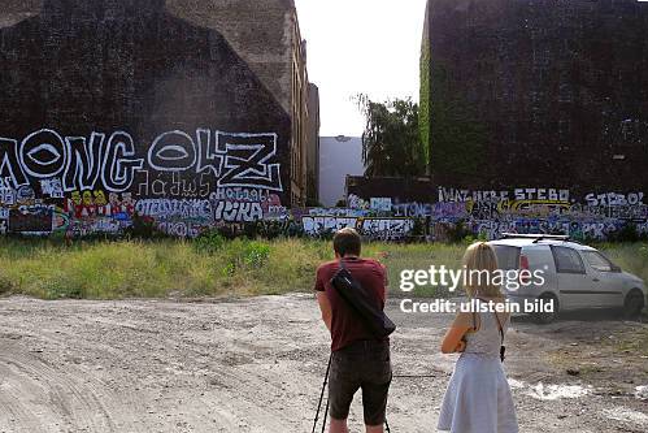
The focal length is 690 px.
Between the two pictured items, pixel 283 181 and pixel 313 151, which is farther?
pixel 313 151

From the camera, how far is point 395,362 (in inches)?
333

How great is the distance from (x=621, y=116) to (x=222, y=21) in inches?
735

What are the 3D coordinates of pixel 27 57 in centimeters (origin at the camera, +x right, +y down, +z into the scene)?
(-1314, -703, 3031)

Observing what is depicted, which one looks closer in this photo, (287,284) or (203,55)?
(287,284)

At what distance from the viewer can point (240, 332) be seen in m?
10.3

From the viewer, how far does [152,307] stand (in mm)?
12674

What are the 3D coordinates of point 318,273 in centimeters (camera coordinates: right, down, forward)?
(-3, 36, 435)

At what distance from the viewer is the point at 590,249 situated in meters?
11.8

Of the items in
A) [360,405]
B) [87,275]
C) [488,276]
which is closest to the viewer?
[488,276]

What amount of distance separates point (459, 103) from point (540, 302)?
863 inches

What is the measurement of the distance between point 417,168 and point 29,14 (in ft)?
81.7

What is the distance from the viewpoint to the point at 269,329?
10.6m

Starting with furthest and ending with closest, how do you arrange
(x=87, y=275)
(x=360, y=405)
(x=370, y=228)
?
(x=370, y=228), (x=87, y=275), (x=360, y=405)

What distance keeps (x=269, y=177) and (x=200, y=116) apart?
4.03m

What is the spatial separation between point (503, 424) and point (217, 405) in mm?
3175

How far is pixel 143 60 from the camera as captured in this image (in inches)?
1188

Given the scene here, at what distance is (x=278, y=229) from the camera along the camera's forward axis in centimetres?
2901

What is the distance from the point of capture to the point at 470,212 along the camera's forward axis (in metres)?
30.6

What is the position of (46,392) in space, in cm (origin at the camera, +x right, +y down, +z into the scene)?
(-270, 170, 671)

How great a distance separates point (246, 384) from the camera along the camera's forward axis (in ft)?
23.6

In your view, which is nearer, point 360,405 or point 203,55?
point 360,405

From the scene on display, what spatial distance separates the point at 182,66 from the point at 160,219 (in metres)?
6.73
